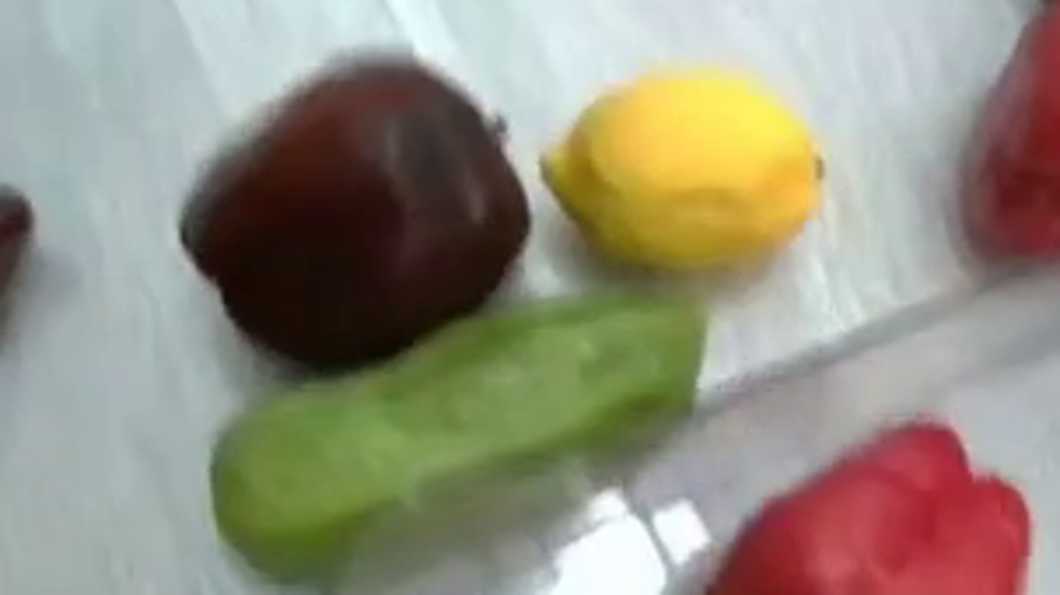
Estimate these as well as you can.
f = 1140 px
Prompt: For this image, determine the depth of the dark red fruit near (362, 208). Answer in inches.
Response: 9.7 in.

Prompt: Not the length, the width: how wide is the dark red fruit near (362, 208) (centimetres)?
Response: 7.5 cm.

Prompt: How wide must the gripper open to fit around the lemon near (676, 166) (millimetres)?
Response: 50 mm.

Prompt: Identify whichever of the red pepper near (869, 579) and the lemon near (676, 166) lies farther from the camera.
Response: The lemon.

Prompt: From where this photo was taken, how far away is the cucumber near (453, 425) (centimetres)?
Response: 25.8 cm.

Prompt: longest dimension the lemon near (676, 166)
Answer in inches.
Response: 2.8 in.

